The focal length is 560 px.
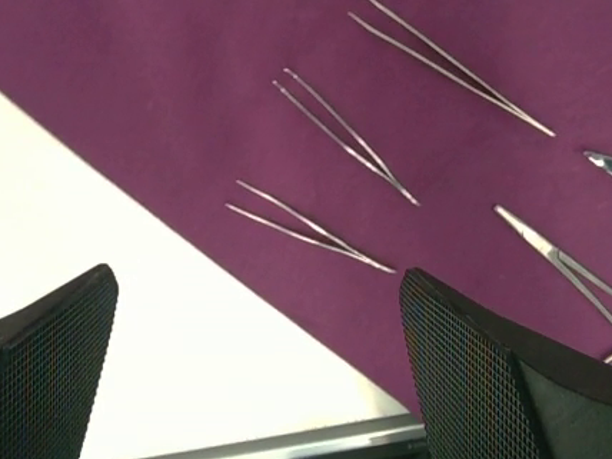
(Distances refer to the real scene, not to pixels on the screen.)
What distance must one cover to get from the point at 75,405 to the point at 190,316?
0.229m

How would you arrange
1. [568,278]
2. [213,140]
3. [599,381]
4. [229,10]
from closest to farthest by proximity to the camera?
[599,381] < [229,10] < [213,140] < [568,278]

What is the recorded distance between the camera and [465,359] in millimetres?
104

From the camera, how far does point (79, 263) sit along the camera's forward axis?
13.06 inches

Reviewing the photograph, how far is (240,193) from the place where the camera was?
0.309 m

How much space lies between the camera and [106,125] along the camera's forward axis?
298mm

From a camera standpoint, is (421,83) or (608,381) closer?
(608,381)

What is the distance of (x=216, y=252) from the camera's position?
32.3 cm

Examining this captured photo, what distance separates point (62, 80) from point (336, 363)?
0.229 meters

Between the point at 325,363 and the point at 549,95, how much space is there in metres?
0.196

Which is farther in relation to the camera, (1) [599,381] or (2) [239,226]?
(2) [239,226]

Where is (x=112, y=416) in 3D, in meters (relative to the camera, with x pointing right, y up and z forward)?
(-0.131, -0.127, 0.373)

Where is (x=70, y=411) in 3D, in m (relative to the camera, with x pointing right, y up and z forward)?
(-0.048, -0.037, 0.111)

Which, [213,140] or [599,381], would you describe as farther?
[213,140]

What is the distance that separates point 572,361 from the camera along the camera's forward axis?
8.9 cm

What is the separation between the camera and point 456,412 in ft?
0.358

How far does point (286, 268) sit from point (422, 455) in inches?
5.66

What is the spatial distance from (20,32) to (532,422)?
0.302 meters

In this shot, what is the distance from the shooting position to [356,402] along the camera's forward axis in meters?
0.358

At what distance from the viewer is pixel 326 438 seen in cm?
36.9

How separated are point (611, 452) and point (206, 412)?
33.4 cm

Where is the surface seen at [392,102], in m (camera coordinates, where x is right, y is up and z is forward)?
(0.044, 0.065, 0.287)

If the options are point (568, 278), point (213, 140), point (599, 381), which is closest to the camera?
point (599, 381)
